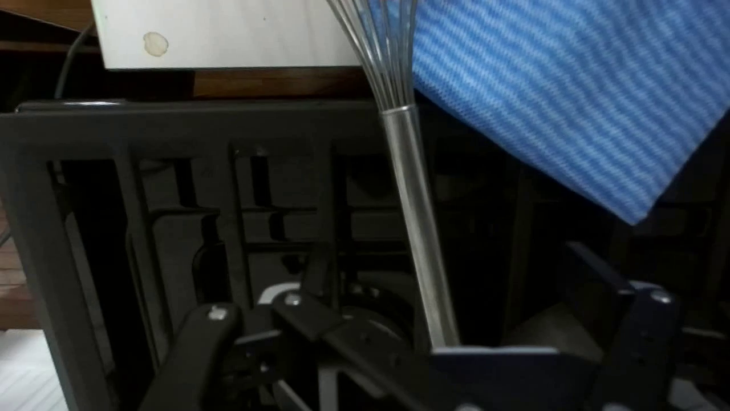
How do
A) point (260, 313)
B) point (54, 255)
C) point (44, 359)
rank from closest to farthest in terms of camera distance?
point (260, 313) < point (54, 255) < point (44, 359)

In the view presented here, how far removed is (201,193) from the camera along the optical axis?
250mm

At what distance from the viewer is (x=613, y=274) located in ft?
0.42

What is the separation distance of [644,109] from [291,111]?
0.523 feet

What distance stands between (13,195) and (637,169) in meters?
0.31

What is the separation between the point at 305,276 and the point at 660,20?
0.18 m

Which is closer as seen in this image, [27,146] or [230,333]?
[230,333]

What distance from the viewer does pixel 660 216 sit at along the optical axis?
0.733ft

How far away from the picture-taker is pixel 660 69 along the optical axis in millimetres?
183

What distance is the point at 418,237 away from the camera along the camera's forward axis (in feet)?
0.62

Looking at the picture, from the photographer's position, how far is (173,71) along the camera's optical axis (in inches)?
9.98

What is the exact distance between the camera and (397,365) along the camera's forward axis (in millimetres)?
83

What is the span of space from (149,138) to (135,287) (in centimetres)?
12.0

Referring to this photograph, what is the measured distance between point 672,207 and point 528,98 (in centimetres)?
11.2

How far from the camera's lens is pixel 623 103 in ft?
0.60

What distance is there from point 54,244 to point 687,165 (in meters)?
0.34

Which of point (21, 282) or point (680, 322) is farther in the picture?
point (21, 282)

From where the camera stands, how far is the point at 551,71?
6.98 inches

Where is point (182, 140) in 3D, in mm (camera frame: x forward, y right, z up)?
(208, -92, 34)

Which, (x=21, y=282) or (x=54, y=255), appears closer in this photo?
(x=54, y=255)

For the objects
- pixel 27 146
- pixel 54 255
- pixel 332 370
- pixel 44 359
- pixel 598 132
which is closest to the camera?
pixel 332 370

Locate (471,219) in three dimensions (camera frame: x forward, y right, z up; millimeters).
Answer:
(233, 58, -6)

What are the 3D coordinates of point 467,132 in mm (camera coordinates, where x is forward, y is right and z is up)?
(199, 48, 36)
